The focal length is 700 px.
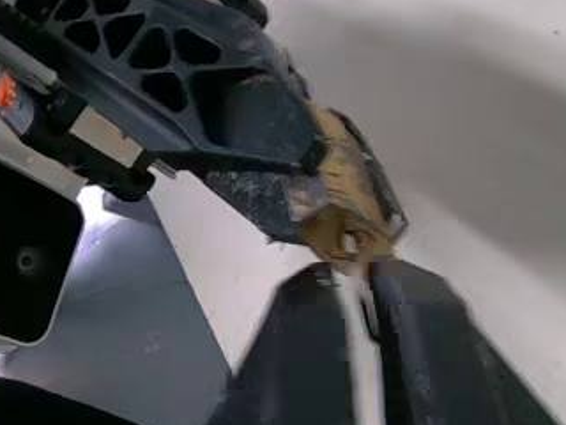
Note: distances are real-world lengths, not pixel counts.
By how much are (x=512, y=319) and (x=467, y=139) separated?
0.06 metres

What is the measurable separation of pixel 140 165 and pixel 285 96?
2.87 inches

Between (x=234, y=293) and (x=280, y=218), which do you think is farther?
(x=234, y=293)

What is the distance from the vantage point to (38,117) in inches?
5.92

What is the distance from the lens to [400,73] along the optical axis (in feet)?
0.83

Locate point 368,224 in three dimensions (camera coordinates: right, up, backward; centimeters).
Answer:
(1.3, -0.2, -10.7)

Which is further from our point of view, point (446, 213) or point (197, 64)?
point (446, 213)

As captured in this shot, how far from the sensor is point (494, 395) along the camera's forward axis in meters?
0.07

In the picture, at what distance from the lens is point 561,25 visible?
0.20 meters

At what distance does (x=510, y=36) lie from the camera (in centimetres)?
21.5

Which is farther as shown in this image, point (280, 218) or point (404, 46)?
point (404, 46)

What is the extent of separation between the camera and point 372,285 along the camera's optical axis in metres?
0.09

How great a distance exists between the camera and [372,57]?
0.27 m

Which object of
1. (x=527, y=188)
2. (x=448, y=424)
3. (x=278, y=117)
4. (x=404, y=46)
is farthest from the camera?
(x=404, y=46)

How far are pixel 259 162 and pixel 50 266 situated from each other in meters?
0.09

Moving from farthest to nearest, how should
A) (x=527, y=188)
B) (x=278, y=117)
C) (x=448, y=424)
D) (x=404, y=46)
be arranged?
(x=404, y=46)
(x=527, y=188)
(x=278, y=117)
(x=448, y=424)

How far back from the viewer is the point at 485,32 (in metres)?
0.22

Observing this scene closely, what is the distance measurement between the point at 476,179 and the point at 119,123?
4.77 inches

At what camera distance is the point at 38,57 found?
0.461 feet

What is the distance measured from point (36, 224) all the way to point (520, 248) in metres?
0.13

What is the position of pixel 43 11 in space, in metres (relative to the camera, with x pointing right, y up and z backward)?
(-0.054, 0.045, -0.157)

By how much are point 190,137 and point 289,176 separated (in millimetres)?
18

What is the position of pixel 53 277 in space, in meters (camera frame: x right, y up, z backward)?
(-0.059, -0.017, -0.179)
